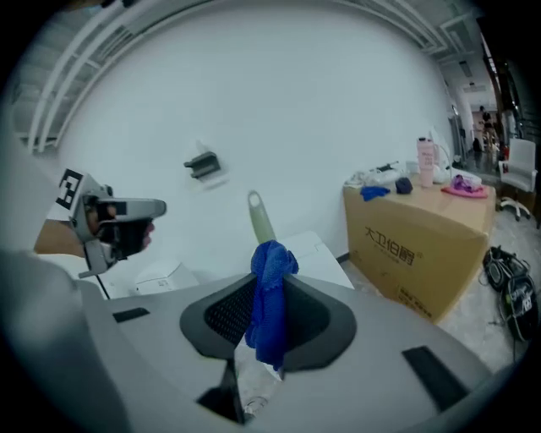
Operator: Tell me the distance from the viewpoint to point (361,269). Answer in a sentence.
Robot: I'd say 79.5 cm.
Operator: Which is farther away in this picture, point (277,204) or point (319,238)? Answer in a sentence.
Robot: Point (277,204) is more distant.
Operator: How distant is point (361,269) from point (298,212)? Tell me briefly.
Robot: Straight line: 65.0 cm.
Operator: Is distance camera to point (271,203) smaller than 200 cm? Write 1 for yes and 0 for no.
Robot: 1
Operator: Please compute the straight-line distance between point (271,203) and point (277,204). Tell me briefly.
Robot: Best guess: 3.7 cm.
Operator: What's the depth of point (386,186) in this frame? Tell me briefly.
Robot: About 58.0 cm.
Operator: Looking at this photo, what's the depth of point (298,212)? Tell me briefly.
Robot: About 81.0 cm.
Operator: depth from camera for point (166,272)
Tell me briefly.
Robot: Roughly 54.1 cm.
